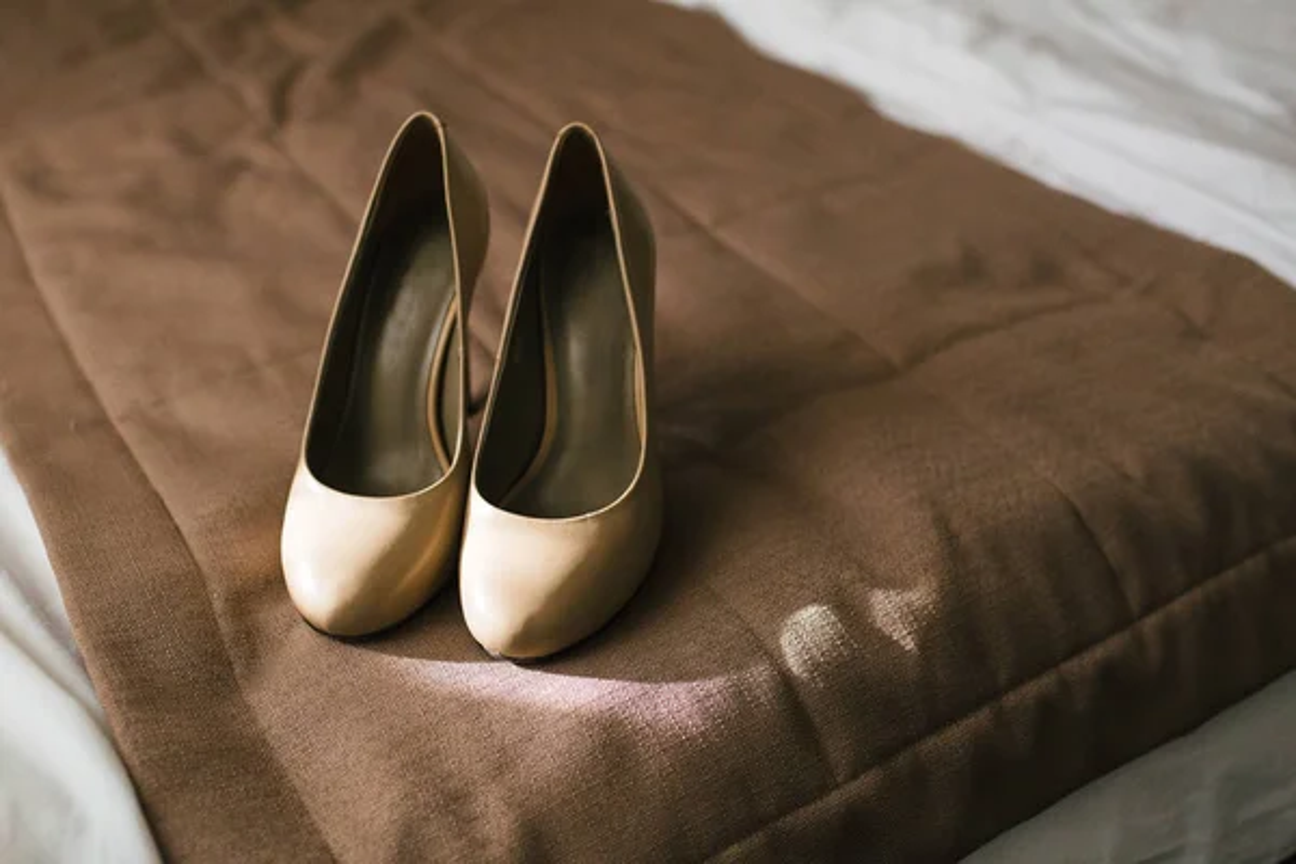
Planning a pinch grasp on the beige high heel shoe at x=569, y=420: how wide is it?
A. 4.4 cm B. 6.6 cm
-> B
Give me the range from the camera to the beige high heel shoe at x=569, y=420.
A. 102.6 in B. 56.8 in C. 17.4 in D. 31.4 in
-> D
